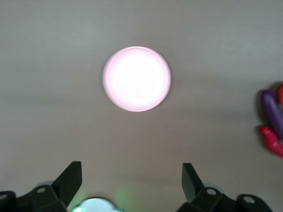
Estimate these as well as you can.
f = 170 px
Are my fingertips within 0.58 m of the pink plate at (137, 79)? Answer yes or no.

yes

